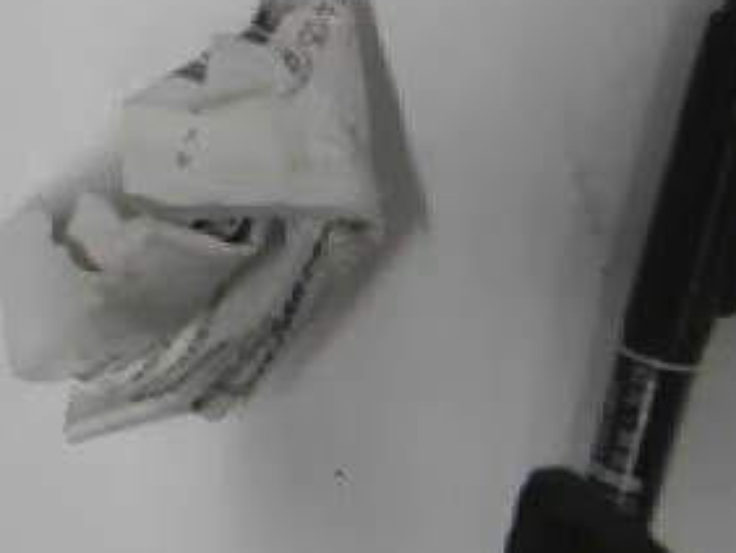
**Question:** delta depth the surface at <716, 434> vs the surface at <270, 246>? Give it in mm. Roughly is fine. Answer in JSON.
**Answer:** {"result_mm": 25}

**Question:** Of the surface at <617, 551> and the surface at <337, 35>, which has the smaller depth? Answer in JSON.
**Answer:** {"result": "surface at <617, 551>"}

**Question:** More than 80 millimetres between the camera and the surface at <35, 176>? Answer in JSON.
**Answer:** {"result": true}

**Question:** Camera-to-surface at <729, 9> range? Give it in mm. Roughly is fine. Answer in JSON.
**Answer:** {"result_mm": 169}

**Question:** Work out how far the surface at <617, 551> is from the surface at <337, 35>. Give it in mm. Roughly is fine. Answer in JSON.
**Answer:** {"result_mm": 87}

**Question:** how far is the surface at <270, 246> from the surface at <716, 434> in real life
Give it in mm. Roughly is fine. Answer in JSON.
**Answer:** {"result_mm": 72}

**Question:** Depth reading at the surface at <405, 236>? Give it in mm. Roughly is fine. Answer in JSON.
**Answer:** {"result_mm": 183}

**Question:** How far would I have to move to get from the surface at <35, 176> to the surface at <729, 9> in a straight line? Give it in mm. Roughly is fine. Answer in JSON.
**Answer:** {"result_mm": 96}

